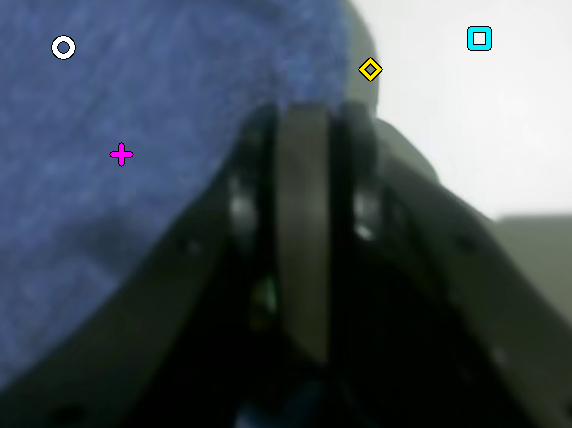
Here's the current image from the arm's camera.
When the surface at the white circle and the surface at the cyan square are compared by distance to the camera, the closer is the surface at the cyan square.
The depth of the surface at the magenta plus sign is 14 centimeters.
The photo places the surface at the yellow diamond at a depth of 12 centimeters.
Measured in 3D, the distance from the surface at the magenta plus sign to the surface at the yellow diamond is 6 centimeters.
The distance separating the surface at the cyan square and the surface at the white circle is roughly 9 centimeters.
